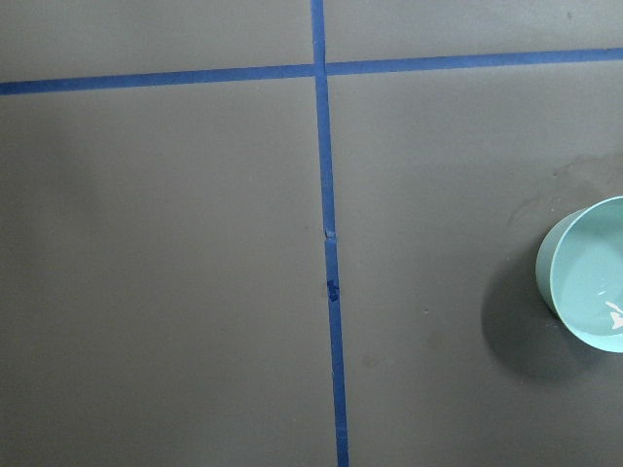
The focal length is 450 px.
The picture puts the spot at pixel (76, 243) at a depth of 37 centimetres.
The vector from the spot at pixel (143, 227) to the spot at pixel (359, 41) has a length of 23 centimetres.
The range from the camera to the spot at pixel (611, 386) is 39 centimetres.
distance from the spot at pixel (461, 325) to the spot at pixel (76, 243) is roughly 32 centimetres
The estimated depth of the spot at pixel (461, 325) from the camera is 38 centimetres.
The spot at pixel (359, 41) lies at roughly 36 centimetres from the camera.
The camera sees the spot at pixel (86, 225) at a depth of 37 centimetres.
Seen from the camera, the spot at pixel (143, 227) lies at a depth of 37 centimetres.
